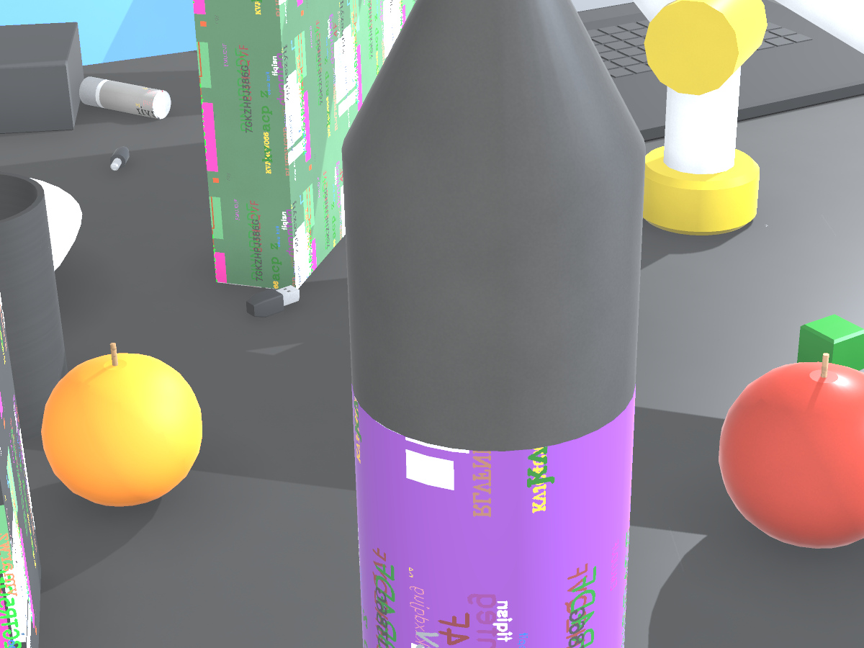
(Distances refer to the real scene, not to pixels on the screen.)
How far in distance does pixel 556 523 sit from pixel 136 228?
0.59 meters

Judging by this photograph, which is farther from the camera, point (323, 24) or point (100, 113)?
point (100, 113)

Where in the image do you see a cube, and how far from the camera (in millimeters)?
[832, 342], 818 millimeters

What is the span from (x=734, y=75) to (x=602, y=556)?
0.53 meters

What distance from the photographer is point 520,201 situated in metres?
0.44

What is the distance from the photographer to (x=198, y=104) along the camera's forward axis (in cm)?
122.7

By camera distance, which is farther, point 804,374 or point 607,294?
point 804,374

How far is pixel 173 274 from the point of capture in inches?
37.69

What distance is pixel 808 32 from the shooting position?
1.33 m

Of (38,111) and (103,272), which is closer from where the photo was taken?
(103,272)

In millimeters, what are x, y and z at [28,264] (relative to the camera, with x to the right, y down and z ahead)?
(-186, -27, 759)

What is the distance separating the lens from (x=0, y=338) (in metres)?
0.62

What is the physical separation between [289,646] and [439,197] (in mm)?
264

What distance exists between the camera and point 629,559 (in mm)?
693

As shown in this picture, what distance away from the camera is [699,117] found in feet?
3.20

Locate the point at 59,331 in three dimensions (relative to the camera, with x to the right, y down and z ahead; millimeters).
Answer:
(-180, 4, 795)

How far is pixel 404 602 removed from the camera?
0.51 metres

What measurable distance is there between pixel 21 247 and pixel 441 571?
1.108 ft
